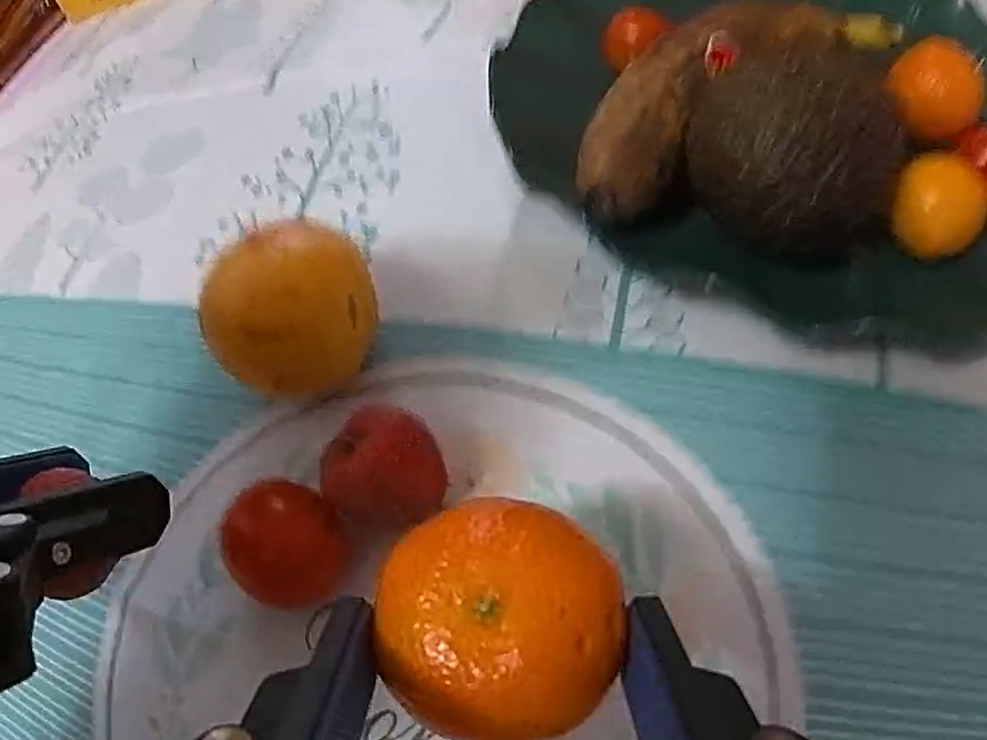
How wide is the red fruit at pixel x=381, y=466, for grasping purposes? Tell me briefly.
About 32 mm.
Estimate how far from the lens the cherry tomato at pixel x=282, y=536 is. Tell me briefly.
Somewhere near 164 mm.
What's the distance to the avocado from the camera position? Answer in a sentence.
I'd estimate 152 mm.
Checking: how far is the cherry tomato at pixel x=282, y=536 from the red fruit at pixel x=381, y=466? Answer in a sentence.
That's roughly 31 mm.
